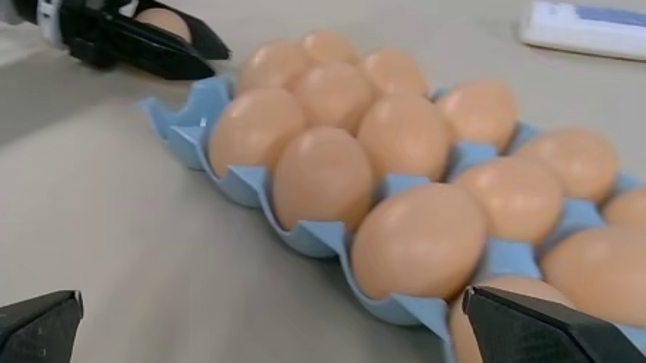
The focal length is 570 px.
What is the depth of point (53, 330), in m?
0.090
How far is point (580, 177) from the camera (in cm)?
24.1
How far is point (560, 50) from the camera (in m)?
0.463
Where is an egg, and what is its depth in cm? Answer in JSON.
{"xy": [419, 243], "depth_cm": 20.2}
